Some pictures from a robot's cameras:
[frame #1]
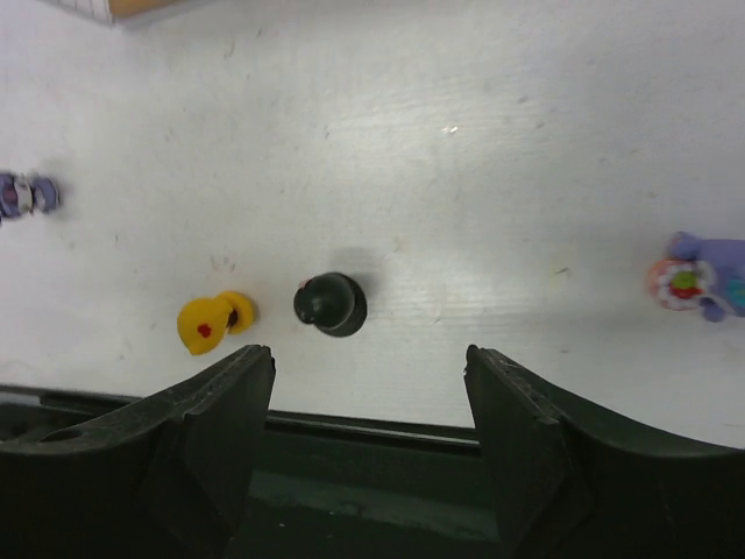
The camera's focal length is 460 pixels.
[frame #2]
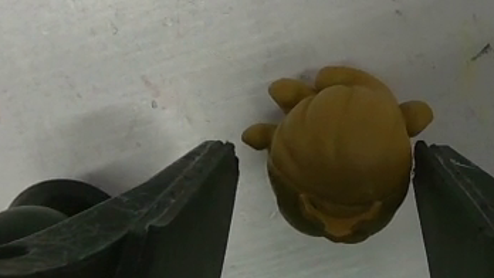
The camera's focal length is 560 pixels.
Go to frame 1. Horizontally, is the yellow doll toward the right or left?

left

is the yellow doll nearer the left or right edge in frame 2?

right

